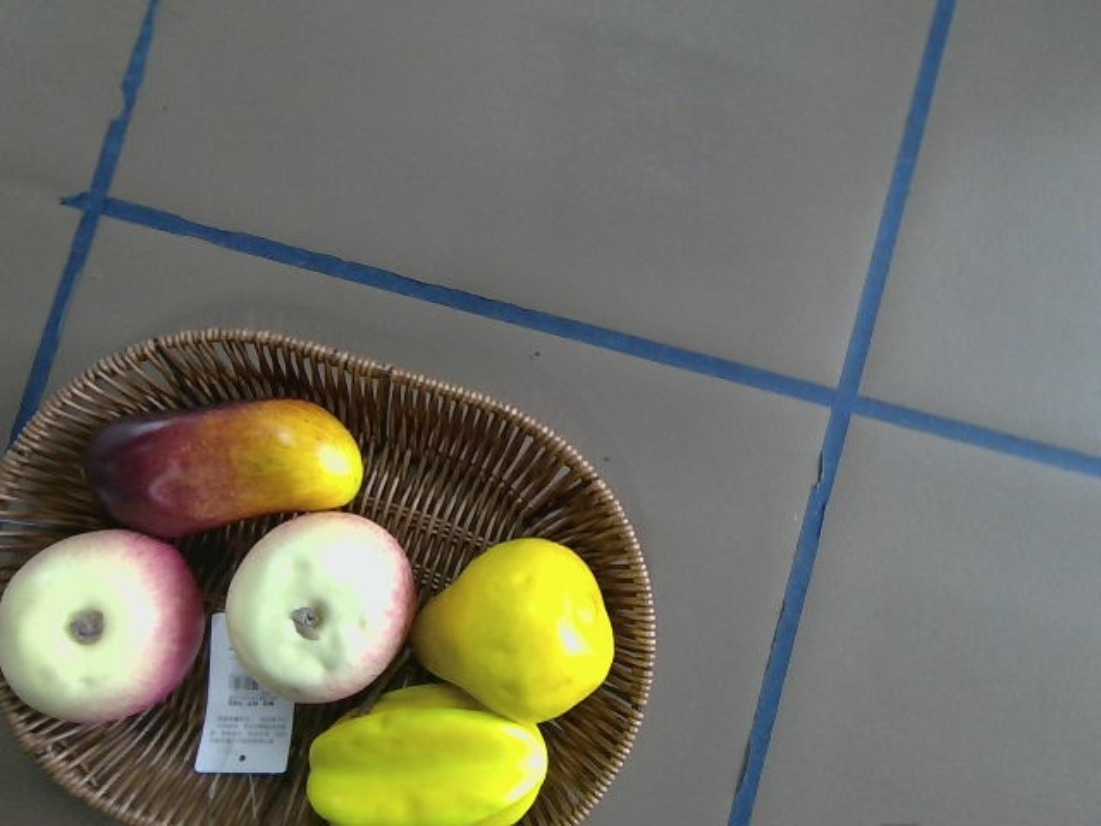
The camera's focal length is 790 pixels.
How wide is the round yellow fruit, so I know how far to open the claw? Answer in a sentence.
The round yellow fruit is approximately 7 cm in width.
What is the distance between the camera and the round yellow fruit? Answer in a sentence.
Seen from the camera, the round yellow fruit lies at a depth of 32 cm.
